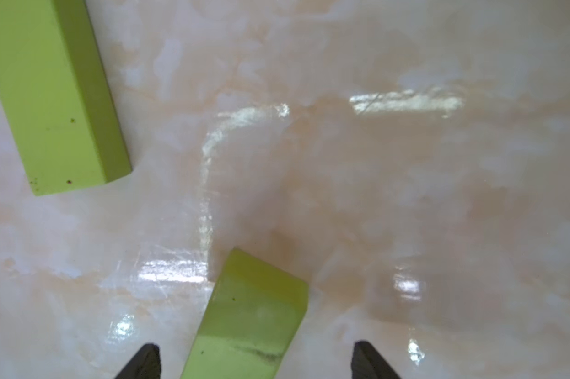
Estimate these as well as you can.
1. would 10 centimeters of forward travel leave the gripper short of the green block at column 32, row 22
No
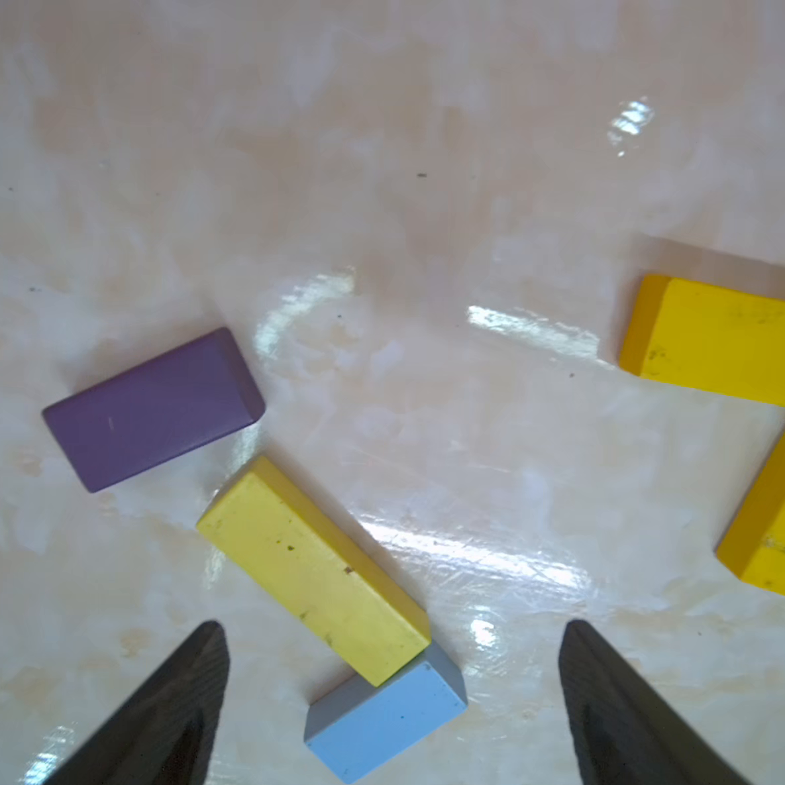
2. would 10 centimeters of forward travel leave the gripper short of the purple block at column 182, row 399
No
